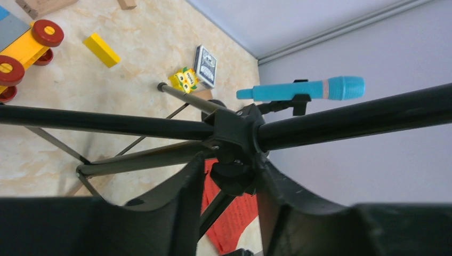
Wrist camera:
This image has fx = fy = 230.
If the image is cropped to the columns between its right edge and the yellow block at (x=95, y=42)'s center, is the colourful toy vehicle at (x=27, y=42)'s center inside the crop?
No
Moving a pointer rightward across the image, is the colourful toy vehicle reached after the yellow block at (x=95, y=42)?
No
